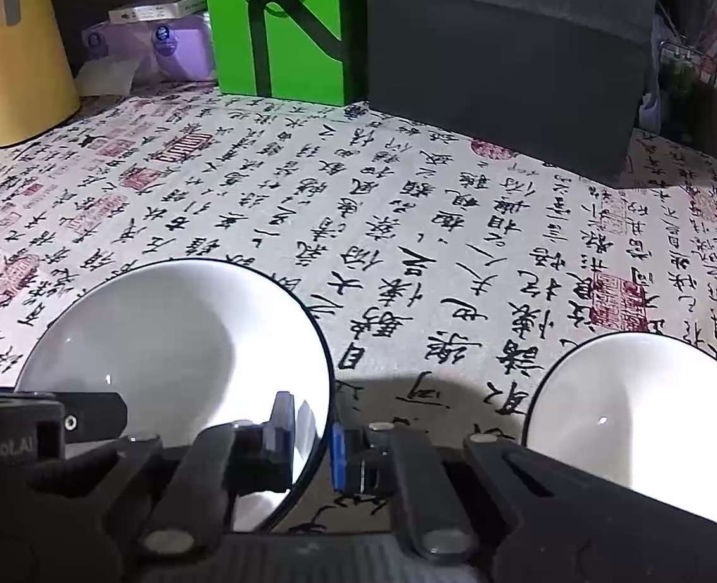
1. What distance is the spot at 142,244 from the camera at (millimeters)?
Roughly 310 mm.
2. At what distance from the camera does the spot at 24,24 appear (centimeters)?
Roughly 40 cm.
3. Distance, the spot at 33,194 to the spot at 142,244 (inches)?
Roughly 7 in.
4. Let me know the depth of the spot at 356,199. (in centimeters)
Roughly 34 cm.
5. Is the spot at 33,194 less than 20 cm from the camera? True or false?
False.
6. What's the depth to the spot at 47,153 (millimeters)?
Roughly 447 mm.
